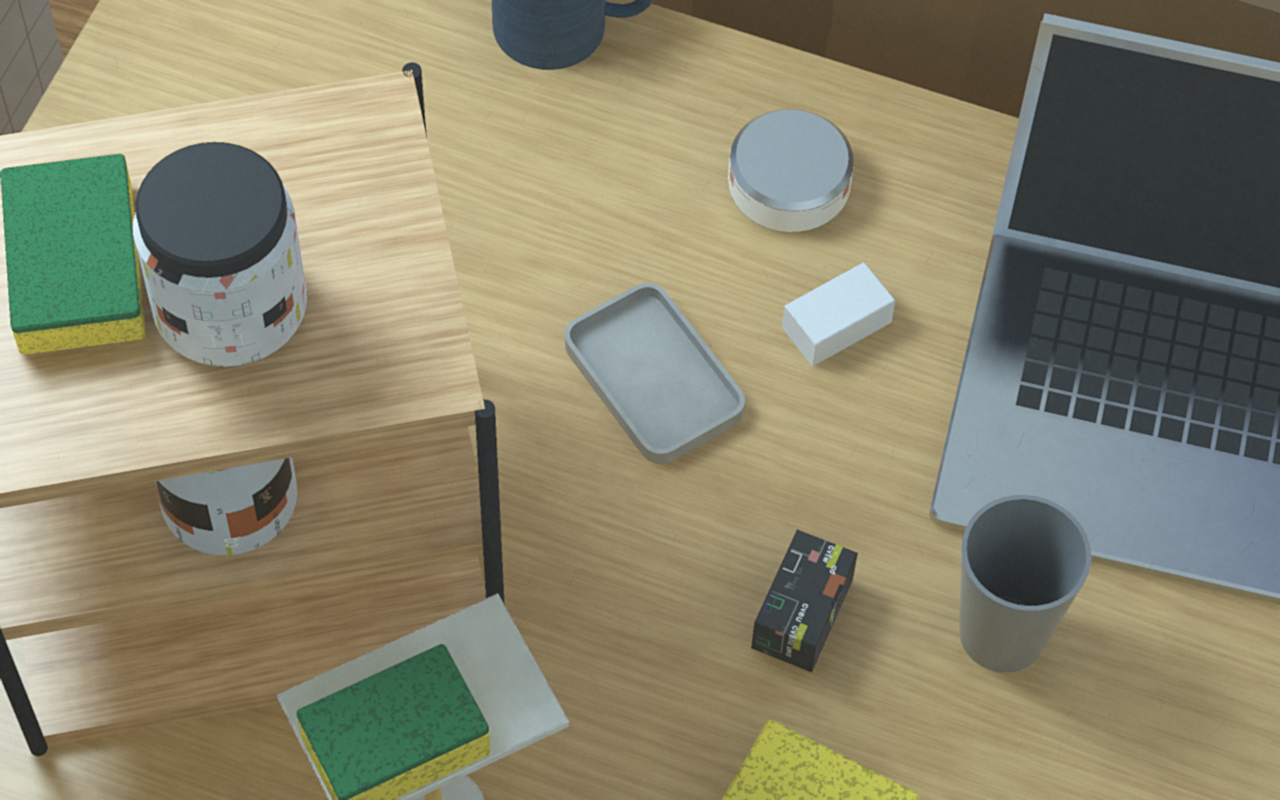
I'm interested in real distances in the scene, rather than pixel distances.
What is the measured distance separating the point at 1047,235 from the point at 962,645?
1.006 feet

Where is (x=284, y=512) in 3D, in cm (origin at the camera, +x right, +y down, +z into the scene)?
(-20.4, 6.5, 166.1)

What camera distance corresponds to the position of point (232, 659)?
5.917 feet

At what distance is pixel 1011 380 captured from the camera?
1.921 m

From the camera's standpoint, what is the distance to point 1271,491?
6.176ft

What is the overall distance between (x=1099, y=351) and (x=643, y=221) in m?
0.323

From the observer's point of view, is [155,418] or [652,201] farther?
[652,201]

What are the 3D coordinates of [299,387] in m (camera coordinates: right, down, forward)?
(-0.182, -0.007, 1.549)

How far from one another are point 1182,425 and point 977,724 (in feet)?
0.838

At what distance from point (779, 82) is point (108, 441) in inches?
27.28

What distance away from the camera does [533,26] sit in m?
2.014

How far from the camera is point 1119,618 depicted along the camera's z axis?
1.848 meters

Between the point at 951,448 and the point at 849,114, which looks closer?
the point at 951,448

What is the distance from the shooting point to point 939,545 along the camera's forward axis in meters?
1.871

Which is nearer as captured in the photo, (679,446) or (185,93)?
(679,446)

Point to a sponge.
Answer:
(395, 729)

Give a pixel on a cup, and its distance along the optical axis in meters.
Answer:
(1018, 570), 1.823 meters

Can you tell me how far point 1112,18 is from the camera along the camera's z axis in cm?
201.4

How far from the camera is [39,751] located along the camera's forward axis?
5.840 ft
